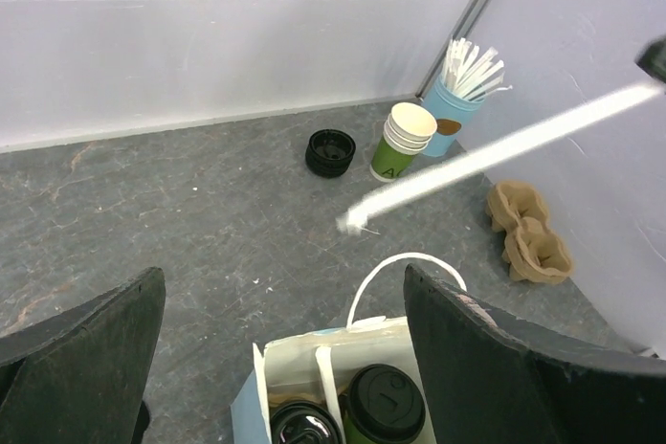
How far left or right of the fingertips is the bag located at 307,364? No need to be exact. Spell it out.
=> Two centimetres right
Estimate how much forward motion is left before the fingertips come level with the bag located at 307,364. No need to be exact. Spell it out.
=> Seven centimetres
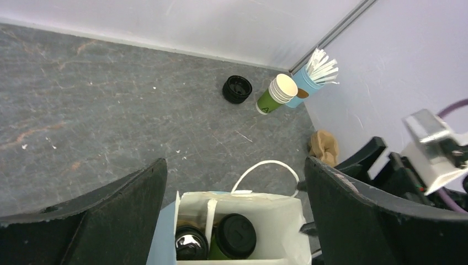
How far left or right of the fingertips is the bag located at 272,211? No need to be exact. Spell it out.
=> Seven centimetres right
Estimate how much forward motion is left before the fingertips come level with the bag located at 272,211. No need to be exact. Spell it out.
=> Ten centimetres
